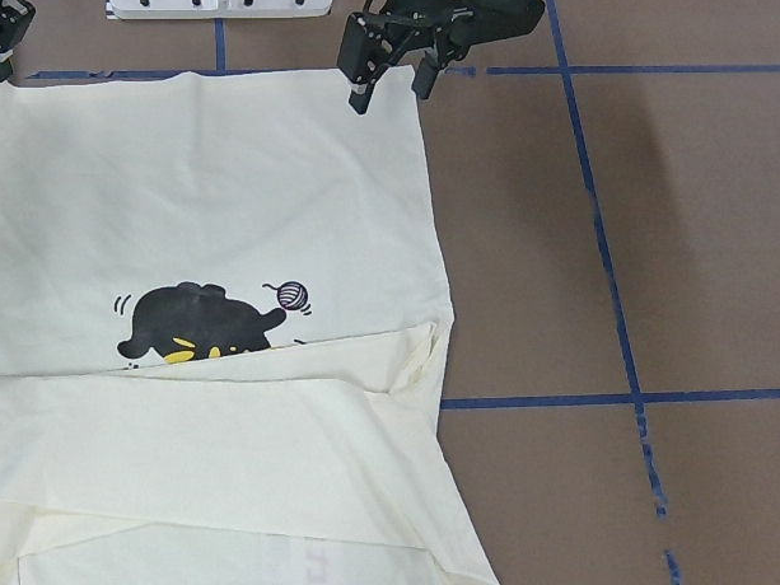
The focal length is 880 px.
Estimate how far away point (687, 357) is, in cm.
87.9
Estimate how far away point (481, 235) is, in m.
0.93
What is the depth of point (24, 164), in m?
0.93
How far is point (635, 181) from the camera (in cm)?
96.7
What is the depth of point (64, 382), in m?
0.82
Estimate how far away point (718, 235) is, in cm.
93.6
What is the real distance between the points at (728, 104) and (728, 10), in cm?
14.1
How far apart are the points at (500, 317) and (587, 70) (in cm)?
34.2
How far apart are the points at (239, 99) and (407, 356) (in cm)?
34.8
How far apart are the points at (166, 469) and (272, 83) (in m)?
0.45
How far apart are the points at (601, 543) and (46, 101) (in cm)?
72.5
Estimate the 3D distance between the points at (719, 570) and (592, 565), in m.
0.12
